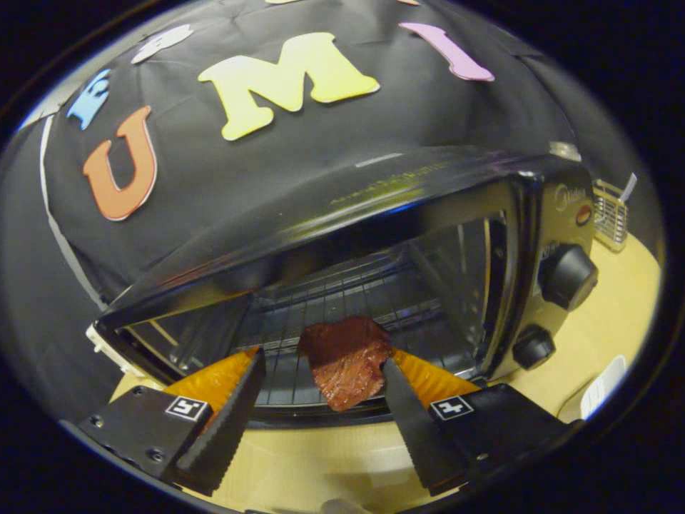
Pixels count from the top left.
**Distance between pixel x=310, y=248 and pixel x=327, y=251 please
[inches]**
0.2 inches

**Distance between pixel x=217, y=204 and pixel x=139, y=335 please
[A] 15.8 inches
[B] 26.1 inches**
A

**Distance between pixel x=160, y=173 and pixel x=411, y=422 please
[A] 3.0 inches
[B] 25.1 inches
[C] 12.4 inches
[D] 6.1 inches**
B

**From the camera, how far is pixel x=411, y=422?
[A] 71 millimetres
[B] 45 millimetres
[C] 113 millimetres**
A

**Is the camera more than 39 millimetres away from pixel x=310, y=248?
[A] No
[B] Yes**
B

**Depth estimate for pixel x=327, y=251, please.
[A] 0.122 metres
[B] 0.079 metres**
B

